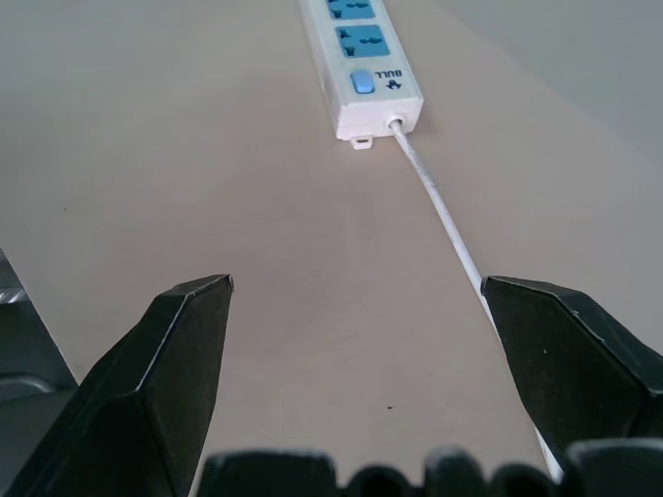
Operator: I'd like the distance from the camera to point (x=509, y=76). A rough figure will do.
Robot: The camera is 14 inches from point (x=509, y=76).
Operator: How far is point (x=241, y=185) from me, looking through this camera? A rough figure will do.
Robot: 11 inches from the camera.
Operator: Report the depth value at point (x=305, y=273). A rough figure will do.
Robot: Maybe 10 inches.
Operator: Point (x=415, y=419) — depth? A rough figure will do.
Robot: Maybe 9 inches.
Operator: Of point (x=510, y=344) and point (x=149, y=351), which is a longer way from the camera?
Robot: Point (x=510, y=344) sits farther back.
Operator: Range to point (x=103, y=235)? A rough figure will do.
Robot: Its depth is about 10 inches.
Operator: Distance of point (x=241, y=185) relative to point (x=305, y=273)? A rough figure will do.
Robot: Around 3 inches, point to point.
